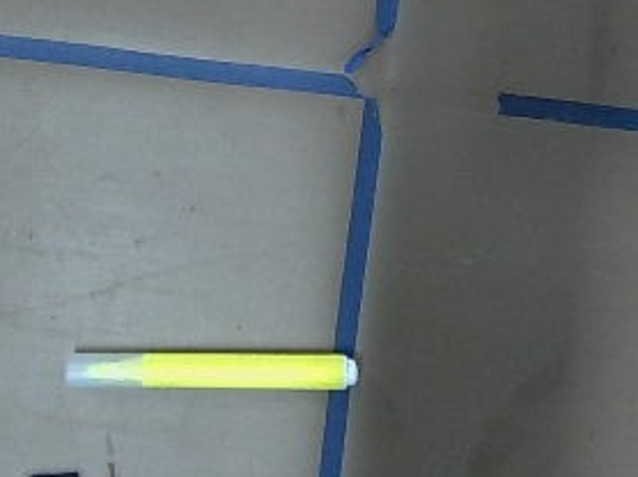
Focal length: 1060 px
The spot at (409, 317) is 0 millimetres above the table.
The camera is 483 millimetres above the table.
